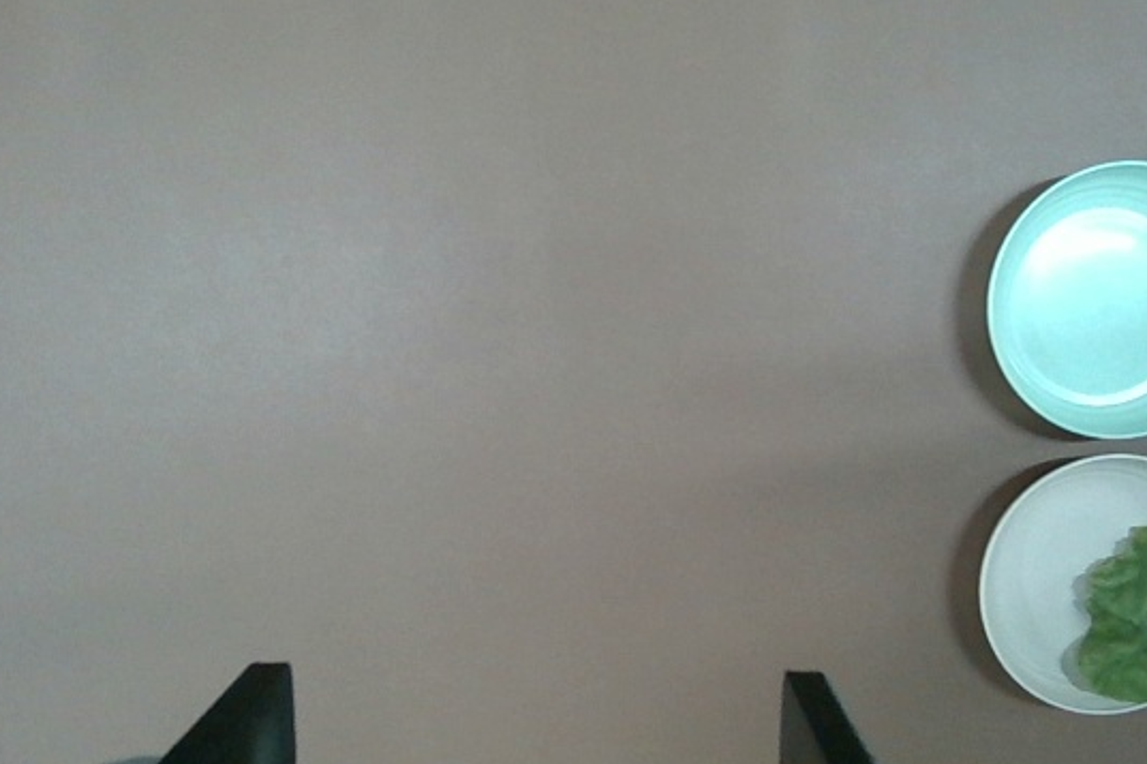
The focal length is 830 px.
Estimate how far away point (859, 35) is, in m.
0.59
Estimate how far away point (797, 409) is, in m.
0.62
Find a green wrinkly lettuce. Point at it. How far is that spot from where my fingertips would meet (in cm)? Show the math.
Where the fingertips would meet: pixel (538, 712), depth ≈ 16.4 cm
Green wrinkly lettuce: pixel (1124, 666), depth ≈ 61.1 cm
Forward = object depth - fingertip depth = 61.1 - 16.4 = 44.7 cm
Right of the fingertips ≈ 40.7 cm
Down from the fingertips ≈ 13.7 cm
Straight-line distance = √(forward² + right² + down²) = √(44.7² + 40.7² + 13.7²) = 62.0 cm
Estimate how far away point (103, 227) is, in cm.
59.3
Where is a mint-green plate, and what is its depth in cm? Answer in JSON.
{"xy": [1124, 287], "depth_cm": 60.4}
